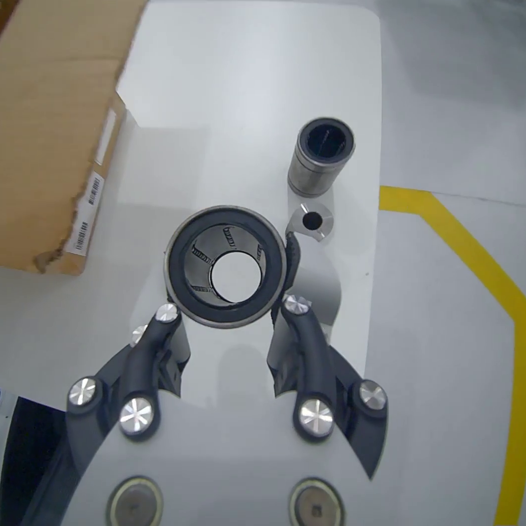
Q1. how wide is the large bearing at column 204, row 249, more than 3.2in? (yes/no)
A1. No.

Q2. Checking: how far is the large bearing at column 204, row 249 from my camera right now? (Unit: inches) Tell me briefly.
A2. The depth of the large bearing at column 204, row 249 is 4.5in.

